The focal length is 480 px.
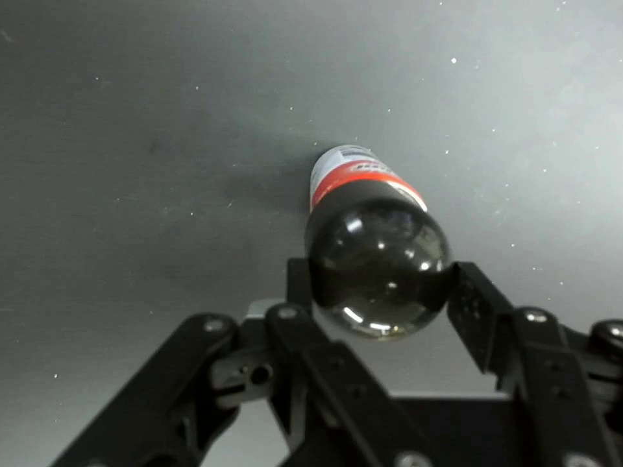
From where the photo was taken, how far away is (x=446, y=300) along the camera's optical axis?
166 millimetres

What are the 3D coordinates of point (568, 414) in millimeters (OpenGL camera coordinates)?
(44, -31, -82)

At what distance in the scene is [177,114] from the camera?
1.077ft

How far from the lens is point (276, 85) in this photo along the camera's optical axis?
32.3 cm

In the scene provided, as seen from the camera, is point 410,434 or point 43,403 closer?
point 410,434

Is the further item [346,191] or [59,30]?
[59,30]

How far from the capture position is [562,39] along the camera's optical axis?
1.040 feet

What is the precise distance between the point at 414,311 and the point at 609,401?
0.058m

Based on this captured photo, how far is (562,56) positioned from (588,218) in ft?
0.383

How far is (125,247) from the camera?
35.7 centimetres

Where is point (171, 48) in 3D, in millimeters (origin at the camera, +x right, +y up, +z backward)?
(-94, 124, -316)

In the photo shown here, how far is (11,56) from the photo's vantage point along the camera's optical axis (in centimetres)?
31.7

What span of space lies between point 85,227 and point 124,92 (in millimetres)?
106

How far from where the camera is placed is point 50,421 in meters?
0.403

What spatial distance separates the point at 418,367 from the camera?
0.388 meters

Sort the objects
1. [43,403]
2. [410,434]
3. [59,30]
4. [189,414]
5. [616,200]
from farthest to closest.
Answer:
[43,403] → [616,200] → [59,30] → [189,414] → [410,434]

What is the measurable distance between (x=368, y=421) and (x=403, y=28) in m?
0.292

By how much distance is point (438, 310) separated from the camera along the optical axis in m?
0.164

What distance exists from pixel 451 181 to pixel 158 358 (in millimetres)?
283

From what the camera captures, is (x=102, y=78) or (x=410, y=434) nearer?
(x=410, y=434)

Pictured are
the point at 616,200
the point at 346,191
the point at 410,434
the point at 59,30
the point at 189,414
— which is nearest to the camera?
the point at 410,434

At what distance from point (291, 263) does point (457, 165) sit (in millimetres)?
223

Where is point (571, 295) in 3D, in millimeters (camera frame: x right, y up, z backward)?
(199, -48, -371)
